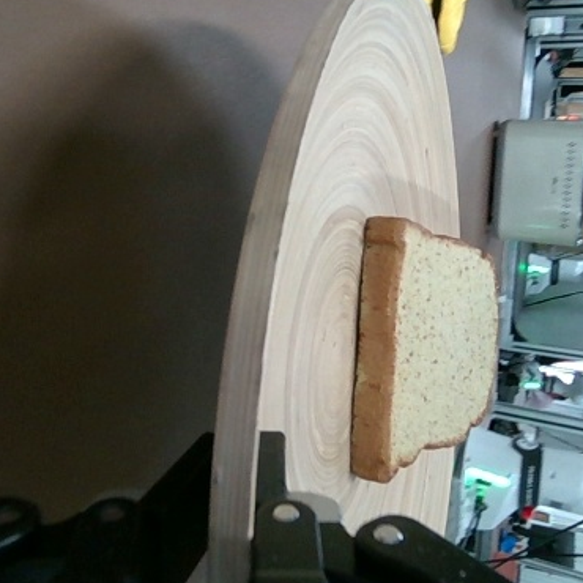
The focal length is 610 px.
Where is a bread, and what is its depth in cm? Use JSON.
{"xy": [427, 358], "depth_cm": 27.3}
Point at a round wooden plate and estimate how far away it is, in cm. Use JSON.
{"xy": [360, 145], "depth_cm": 23.9}
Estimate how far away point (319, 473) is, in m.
0.223
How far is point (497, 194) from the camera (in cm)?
123.4
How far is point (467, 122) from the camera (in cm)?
90.1
